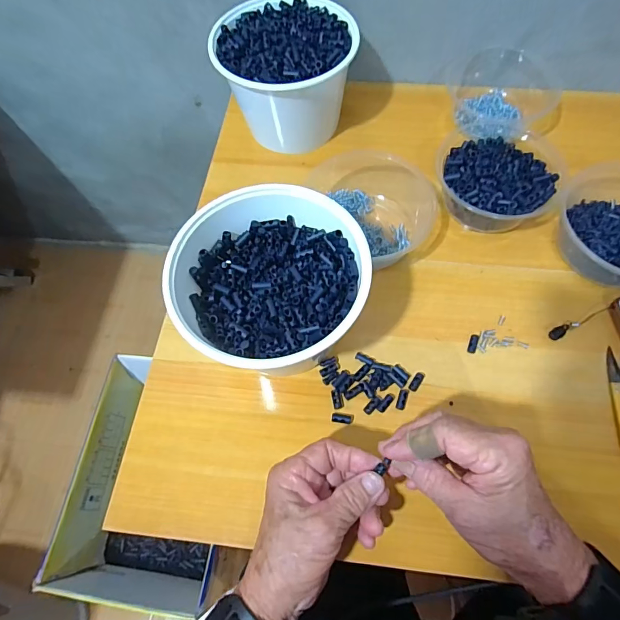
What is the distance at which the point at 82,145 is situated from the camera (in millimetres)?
822

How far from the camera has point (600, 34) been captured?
1.628 feet

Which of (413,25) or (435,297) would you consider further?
(413,25)

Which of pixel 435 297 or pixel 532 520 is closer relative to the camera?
pixel 532 520

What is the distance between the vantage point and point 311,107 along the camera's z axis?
504mm

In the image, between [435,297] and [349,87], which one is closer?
[435,297]

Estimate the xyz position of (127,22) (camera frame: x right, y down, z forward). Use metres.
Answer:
(-0.249, -0.394, 0.571)

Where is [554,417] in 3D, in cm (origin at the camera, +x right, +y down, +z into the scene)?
(23.1, 10.2, 38.3)

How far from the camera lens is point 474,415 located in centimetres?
38.8

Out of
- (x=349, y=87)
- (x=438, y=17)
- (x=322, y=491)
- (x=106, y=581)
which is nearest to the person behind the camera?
(x=322, y=491)

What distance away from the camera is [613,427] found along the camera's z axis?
37.5cm

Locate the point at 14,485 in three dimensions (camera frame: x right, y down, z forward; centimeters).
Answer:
(-62.1, 37.0, 89.9)

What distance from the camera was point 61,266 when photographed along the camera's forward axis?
3.593ft

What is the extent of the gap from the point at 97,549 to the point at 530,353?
0.80 m

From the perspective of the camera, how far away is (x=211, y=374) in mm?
423

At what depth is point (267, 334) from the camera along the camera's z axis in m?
0.35

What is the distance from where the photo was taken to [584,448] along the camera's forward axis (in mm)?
373

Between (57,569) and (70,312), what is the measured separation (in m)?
0.58

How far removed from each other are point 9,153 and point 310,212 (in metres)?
0.81

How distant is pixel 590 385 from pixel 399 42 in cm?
47.9

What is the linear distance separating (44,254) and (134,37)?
0.74 metres

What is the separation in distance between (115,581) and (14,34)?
0.89 metres

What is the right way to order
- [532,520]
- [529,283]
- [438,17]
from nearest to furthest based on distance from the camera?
1. [532,520]
2. [529,283]
3. [438,17]
